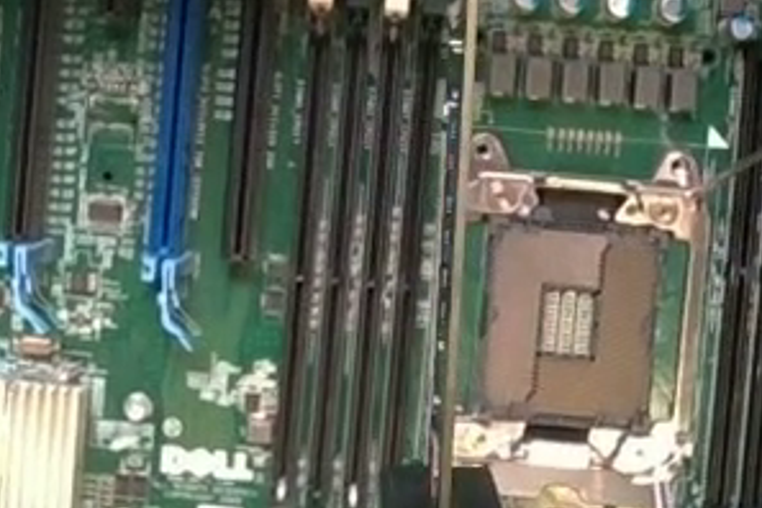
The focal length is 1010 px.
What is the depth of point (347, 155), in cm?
29.0
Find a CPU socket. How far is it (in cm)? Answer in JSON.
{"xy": [581, 314], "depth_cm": 29.1}
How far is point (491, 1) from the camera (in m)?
0.29
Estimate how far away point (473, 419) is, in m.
0.29
